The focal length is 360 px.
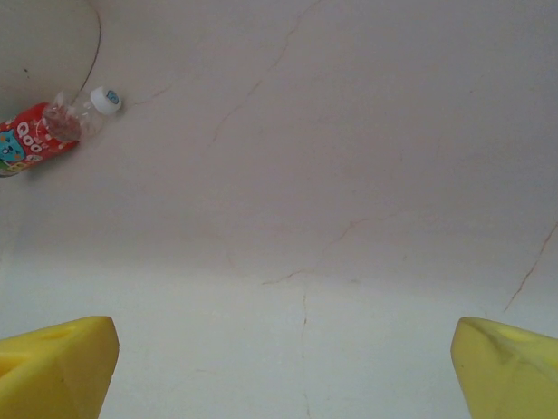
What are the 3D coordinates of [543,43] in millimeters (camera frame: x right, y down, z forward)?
(165, -104, 220)

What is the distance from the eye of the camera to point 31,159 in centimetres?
43.9

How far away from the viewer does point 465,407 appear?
192 millimetres

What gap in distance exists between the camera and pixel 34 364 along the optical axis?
0.067 meters

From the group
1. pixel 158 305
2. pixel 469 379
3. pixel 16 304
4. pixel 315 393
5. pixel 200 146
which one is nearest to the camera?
pixel 469 379

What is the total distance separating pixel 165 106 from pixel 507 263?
13.74 inches

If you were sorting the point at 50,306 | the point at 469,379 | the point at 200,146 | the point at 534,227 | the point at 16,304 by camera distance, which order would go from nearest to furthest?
the point at 469,379
the point at 534,227
the point at 200,146
the point at 50,306
the point at 16,304

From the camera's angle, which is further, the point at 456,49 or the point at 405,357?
the point at 456,49

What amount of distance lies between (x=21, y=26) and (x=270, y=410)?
1.609 ft

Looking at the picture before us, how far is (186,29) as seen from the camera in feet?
1.340

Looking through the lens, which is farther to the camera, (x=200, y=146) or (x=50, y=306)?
(x=50, y=306)

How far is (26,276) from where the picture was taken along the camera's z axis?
438 millimetres

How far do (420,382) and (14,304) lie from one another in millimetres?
467

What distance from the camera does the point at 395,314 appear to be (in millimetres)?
222

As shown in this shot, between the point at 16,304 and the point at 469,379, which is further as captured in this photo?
the point at 16,304

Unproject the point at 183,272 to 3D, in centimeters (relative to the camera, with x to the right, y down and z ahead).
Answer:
(-8.5, 5.6, 31.5)

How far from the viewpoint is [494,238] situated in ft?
0.677

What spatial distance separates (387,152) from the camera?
0.252 meters

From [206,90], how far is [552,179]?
301mm

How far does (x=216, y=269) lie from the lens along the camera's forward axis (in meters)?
0.298

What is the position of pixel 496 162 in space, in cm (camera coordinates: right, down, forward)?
(13.3, -2.9, 21.6)

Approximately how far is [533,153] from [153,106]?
35.9 centimetres

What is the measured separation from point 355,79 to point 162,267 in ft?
0.769
